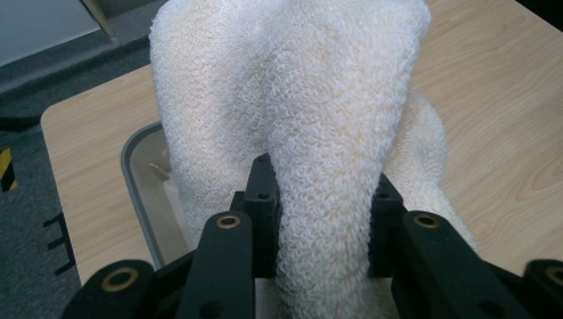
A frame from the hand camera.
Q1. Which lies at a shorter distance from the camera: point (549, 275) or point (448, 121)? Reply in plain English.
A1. The nearer one is point (549, 275).

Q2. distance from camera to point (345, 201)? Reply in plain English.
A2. About 0.076 meters.

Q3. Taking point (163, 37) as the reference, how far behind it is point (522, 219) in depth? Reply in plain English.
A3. Looks like 0.228 meters.

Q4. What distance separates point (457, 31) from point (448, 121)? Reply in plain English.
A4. roughly 0.189 meters

